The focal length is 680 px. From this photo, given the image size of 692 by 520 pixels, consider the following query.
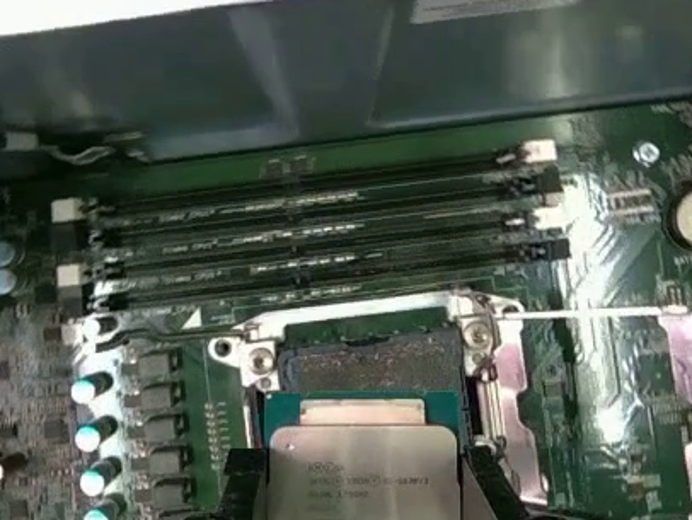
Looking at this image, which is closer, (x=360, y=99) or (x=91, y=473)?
(x=360, y=99)

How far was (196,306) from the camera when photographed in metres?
0.222

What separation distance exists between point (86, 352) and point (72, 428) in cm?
2.5

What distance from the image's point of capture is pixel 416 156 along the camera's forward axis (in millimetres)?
221

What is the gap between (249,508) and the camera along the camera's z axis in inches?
5.08

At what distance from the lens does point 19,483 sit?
0.726ft

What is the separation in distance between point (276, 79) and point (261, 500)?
0.292ft

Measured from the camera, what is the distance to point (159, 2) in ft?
0.242

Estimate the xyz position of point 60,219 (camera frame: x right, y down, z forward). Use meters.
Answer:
(-0.088, -0.013, 0.204)

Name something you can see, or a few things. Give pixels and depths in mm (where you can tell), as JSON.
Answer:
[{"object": "green circuit board", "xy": [634, 222], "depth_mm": 224}, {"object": "thin wire lever", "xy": [600, 311]}, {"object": "cpu cover", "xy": [519, 391], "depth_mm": 213}]

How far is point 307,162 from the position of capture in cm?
22.1

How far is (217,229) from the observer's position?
22.1 cm

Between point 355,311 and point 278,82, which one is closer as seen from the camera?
point 278,82

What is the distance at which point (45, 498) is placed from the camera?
0.727 ft

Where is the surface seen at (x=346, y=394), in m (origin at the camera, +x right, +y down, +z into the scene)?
(0.000, 0.031, 0.158)

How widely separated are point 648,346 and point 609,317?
0.016 metres

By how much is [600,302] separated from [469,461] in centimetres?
10.0
